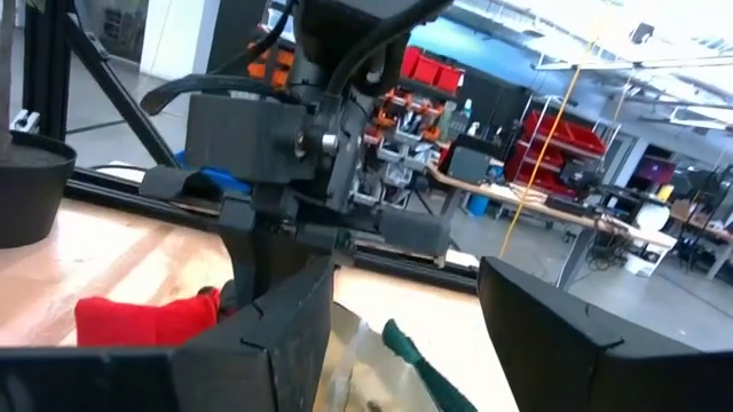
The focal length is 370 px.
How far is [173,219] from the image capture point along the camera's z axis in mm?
533

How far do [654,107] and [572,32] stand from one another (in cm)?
160.5

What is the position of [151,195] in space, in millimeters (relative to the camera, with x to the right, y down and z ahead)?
(-124, -7, 212)

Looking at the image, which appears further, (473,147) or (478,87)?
(478,87)

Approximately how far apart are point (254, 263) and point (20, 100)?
1.556 ft

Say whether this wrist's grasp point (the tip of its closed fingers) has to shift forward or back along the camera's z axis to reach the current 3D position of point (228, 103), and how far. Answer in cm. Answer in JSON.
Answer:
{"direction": "forward", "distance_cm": 4.2}

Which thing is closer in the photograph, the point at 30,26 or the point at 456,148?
the point at 30,26

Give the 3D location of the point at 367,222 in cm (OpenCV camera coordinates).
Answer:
(0.0, 0.8, 19.5)

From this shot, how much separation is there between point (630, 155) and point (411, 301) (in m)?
5.33

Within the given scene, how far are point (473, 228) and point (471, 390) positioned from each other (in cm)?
358.0

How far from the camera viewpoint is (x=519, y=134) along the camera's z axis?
419.2cm

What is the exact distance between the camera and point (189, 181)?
0.21 meters

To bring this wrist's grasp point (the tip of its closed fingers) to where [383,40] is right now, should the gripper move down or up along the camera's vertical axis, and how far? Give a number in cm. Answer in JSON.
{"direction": "up", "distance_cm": 9.1}

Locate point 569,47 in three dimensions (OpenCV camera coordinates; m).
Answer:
(2.423, -1.922, 4.400)

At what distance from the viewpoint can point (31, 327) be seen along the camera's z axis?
0.30 meters

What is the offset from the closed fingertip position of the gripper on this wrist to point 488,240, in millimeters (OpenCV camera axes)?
(1173, 302, 3511)

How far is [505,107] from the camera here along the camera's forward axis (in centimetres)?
434.3

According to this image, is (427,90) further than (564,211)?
No

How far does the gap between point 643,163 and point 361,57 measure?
18.618 ft

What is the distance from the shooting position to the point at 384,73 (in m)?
0.21

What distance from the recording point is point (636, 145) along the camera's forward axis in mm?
4653

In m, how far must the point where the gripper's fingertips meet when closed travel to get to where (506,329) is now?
0.03

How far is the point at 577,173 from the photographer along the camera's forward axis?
386.4cm

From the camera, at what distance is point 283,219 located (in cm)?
19.3

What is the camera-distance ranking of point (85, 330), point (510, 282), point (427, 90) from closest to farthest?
point (510, 282) → point (85, 330) → point (427, 90)

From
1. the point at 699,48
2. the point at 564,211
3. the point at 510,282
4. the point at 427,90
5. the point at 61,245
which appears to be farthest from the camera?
the point at 699,48

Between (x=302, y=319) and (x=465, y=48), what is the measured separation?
16.237ft
